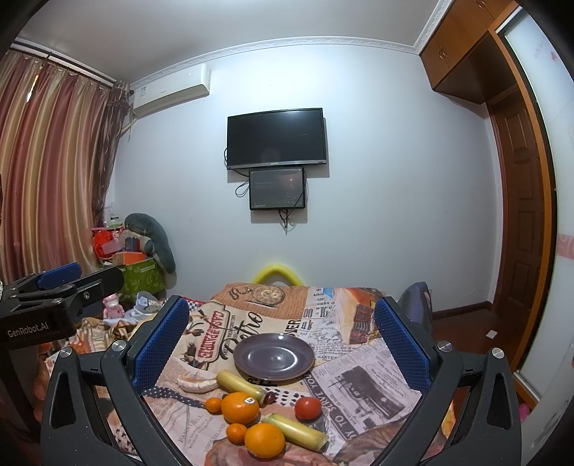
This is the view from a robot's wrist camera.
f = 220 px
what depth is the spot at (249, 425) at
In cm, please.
Approx. 27.6 cm.
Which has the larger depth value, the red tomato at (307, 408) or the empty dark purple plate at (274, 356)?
The empty dark purple plate.
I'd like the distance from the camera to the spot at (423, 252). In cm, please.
Approx. 146.9 cm.
